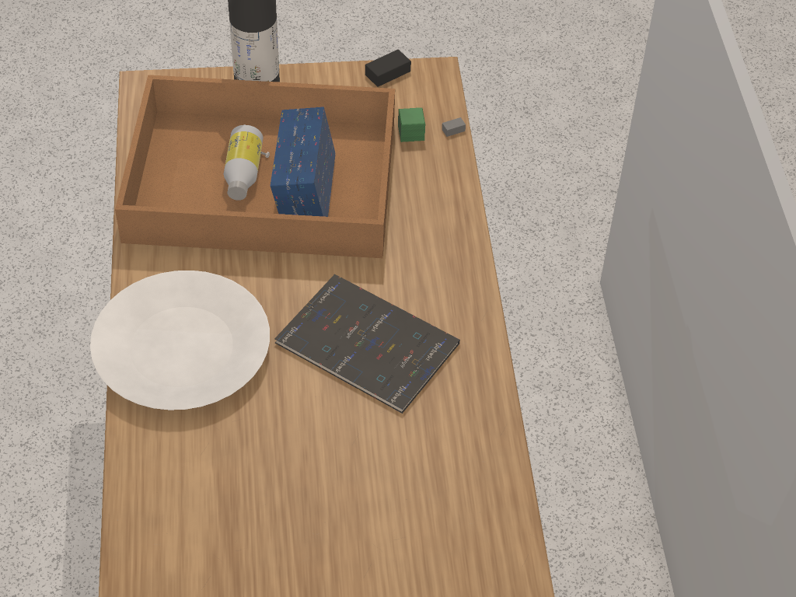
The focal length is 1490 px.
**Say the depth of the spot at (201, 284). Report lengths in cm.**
220 centimeters

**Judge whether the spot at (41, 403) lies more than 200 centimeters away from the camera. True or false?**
true

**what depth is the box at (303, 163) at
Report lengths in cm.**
224 centimeters

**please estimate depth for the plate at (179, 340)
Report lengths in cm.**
215 centimeters

